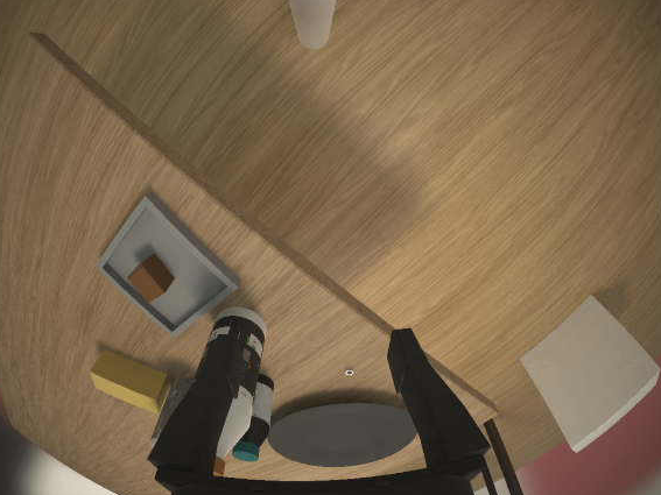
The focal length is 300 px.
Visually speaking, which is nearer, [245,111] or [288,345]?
[288,345]

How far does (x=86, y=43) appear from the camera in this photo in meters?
0.637

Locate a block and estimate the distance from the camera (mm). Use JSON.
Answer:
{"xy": [150, 278], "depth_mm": 249}

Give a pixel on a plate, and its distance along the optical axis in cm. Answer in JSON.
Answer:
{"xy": [342, 435], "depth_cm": 43.4}

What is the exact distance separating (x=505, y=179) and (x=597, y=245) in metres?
0.795

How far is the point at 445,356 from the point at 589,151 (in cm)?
118.3

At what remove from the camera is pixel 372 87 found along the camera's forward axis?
81.4 centimetres

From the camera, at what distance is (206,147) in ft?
2.851

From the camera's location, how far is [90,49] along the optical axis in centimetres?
65.1

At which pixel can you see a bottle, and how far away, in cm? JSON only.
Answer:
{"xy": [258, 422], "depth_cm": 29.4}

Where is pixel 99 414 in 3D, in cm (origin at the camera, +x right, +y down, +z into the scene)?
(-49.3, 36.7, 44.0)

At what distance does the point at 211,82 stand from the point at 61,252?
727mm

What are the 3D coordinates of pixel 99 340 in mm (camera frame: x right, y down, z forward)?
(-335, 140, 332)

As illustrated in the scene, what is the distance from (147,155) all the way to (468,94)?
3.132ft

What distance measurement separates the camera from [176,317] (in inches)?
12.08

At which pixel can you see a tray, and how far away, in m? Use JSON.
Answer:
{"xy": [185, 269], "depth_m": 0.279}

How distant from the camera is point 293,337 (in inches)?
12.89

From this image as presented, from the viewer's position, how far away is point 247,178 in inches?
36.46

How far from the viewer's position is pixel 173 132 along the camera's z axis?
83.5cm

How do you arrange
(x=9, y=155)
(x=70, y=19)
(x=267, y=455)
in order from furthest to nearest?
1. (x=70, y=19)
2. (x=267, y=455)
3. (x=9, y=155)

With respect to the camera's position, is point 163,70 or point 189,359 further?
point 163,70
